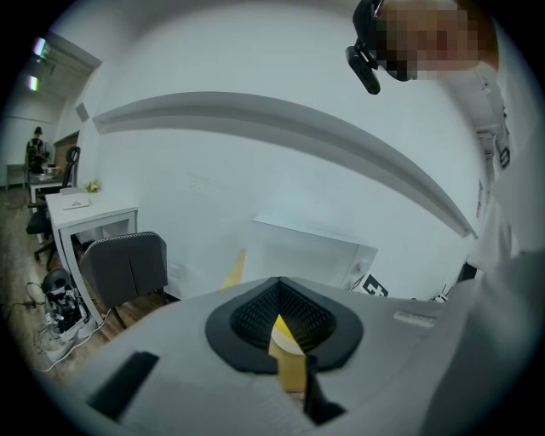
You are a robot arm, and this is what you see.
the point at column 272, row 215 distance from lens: 0.69 m
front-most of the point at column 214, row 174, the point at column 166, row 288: The point at column 214, row 174
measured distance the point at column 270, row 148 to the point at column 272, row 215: 0.35 m
